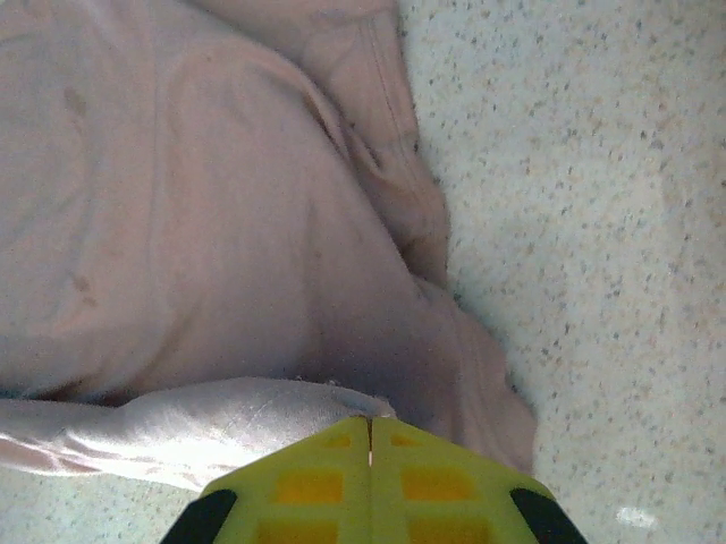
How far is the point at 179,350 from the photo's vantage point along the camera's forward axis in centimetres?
29.2

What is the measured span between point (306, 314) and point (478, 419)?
110 millimetres

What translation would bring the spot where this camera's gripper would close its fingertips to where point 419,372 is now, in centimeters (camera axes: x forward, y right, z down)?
(13.5, 2.6, 1.4)

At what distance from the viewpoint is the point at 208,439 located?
22.7cm

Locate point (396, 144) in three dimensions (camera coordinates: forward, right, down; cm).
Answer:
(23.2, 1.7, -6.9)

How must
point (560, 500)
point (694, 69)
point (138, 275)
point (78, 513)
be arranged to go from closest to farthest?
point (694, 69)
point (560, 500)
point (138, 275)
point (78, 513)

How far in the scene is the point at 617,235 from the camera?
0.674 feet

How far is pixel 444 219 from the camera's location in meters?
0.229

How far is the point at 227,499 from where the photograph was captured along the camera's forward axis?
0.205ft

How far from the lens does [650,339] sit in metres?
0.205

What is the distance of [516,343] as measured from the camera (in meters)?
0.224

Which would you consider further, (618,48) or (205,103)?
(205,103)

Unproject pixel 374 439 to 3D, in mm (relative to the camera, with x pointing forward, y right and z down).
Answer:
(81, 2, 30)

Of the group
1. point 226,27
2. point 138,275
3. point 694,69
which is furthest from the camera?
point 138,275

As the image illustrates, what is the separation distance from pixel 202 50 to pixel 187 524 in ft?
0.919

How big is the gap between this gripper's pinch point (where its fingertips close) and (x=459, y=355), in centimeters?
13.1

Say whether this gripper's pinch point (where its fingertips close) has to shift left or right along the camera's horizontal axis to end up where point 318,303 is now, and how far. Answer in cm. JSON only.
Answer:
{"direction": "left", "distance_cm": 2.8}

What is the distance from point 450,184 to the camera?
228mm

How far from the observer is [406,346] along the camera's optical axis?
9.07 inches

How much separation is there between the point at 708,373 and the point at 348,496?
209mm

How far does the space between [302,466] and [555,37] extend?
220 mm

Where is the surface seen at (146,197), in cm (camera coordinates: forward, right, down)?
(29.0, -14.3, -5.2)

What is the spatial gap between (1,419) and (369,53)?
13.31 inches

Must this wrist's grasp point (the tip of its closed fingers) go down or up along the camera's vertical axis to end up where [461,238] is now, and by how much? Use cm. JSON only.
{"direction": "up", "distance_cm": 5.4}

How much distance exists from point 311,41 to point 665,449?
27.5 cm

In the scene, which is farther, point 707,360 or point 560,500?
point 560,500

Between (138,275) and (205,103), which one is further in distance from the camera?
(138,275)
